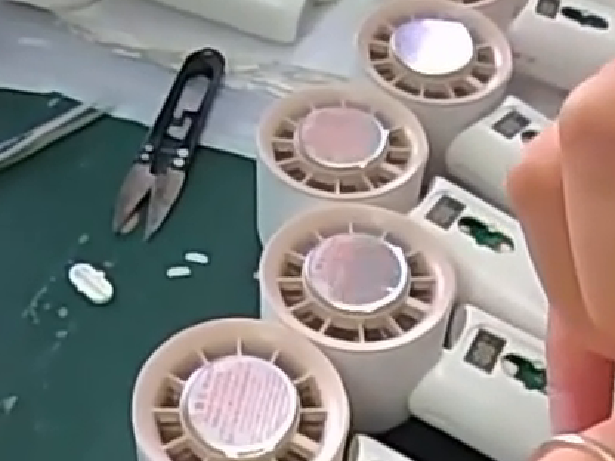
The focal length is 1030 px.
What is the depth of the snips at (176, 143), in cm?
42.6
